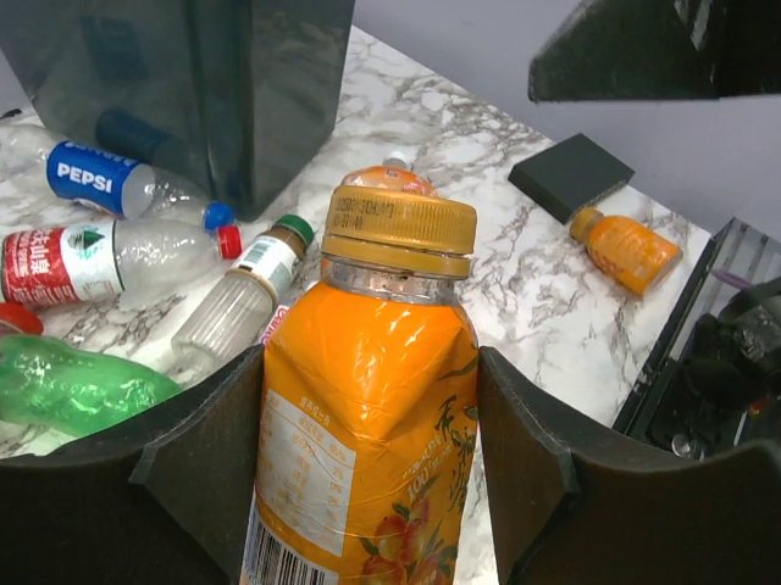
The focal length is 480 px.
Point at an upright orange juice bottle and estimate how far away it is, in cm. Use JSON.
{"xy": [366, 439], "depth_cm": 10.1}
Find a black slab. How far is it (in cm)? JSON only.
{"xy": [571, 174], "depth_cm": 63.0}
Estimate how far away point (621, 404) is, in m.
0.460
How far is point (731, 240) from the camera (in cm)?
64.6
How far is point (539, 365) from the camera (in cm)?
47.0
